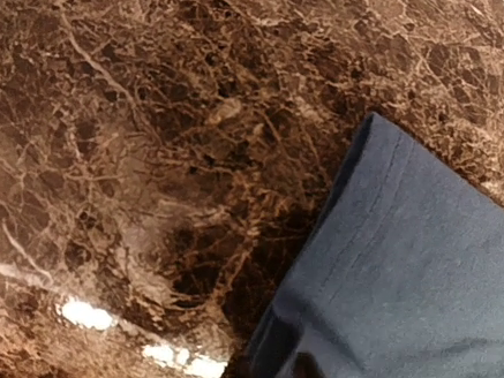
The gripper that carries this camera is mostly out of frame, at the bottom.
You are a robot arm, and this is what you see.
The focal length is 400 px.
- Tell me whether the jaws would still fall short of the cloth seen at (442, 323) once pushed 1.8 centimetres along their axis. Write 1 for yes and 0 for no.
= 1
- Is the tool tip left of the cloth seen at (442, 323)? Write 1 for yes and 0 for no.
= 1
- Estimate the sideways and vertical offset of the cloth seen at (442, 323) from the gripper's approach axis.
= 7.0 centimetres right, 3.1 centimetres down
